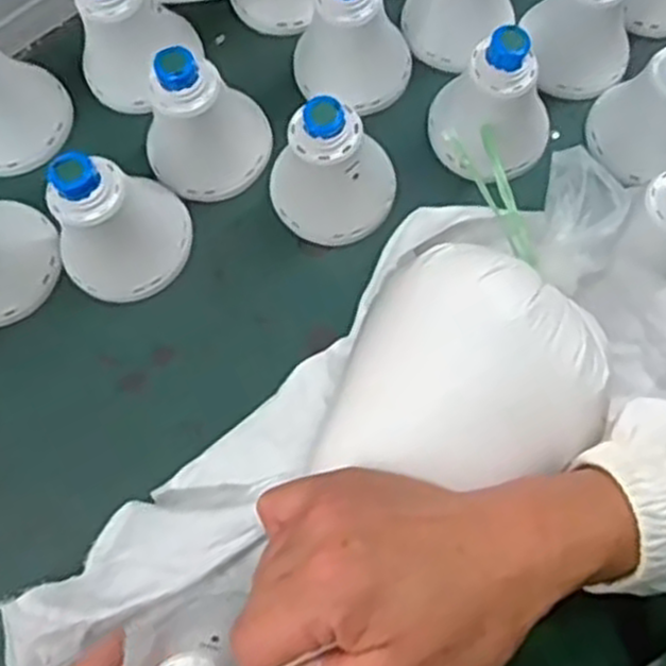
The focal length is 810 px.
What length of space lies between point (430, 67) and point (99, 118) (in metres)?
0.19

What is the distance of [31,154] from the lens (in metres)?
0.44

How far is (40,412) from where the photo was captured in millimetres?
413

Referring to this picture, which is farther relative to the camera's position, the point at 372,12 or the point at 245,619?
the point at 372,12

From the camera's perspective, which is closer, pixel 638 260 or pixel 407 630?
pixel 407 630

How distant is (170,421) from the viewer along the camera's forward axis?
1.344 feet

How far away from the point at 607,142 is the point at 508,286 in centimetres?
14.1

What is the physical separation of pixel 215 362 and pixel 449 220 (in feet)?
0.45

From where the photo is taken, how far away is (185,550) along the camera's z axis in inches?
14.55

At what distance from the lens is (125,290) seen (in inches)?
16.29

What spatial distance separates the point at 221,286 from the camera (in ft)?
1.40

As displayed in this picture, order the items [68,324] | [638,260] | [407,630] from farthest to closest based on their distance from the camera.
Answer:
[68,324] > [638,260] > [407,630]

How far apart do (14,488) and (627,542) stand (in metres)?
0.28

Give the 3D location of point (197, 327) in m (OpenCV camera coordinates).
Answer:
(-0.067, -0.005, 0.421)

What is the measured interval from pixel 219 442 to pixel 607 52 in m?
0.29

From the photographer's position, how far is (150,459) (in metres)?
0.41

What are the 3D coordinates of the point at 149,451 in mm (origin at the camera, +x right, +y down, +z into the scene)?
(-85, 53, 406)

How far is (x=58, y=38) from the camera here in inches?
18.18

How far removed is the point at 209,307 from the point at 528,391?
0.574 ft

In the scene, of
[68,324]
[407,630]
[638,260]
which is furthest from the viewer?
[68,324]

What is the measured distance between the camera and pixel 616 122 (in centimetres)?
41.1

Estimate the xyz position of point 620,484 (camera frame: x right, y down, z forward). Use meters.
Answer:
(0.103, 0.053, 0.293)
